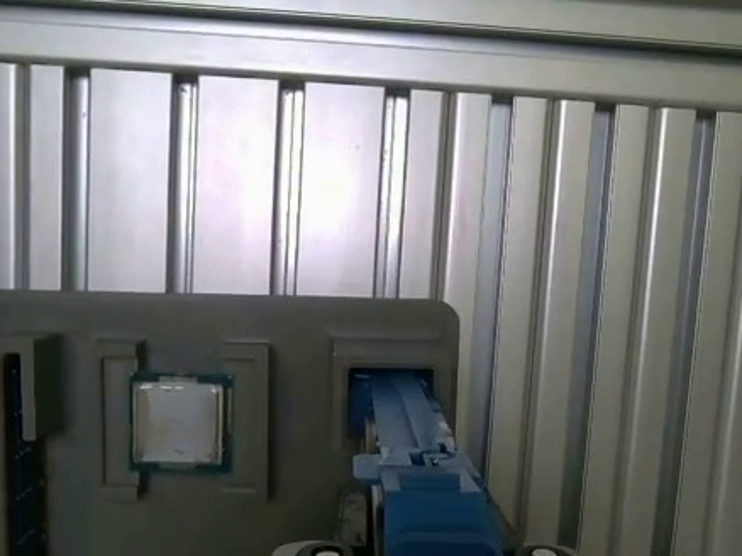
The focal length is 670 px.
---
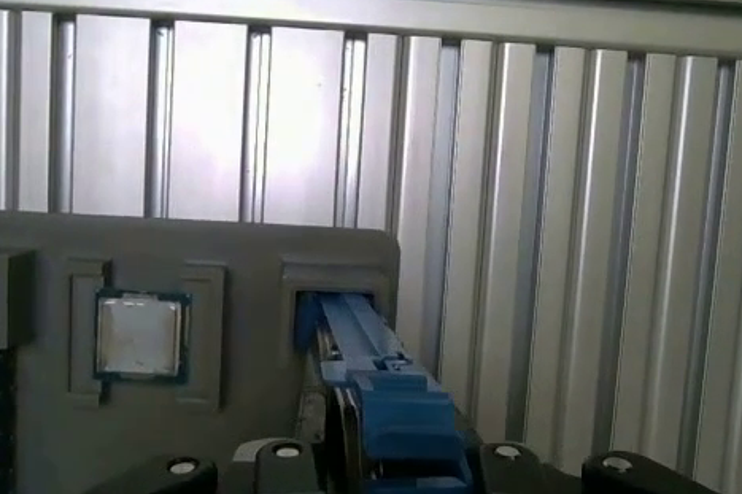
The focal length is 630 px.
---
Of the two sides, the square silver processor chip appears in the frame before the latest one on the left.
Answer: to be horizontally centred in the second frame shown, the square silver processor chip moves right.
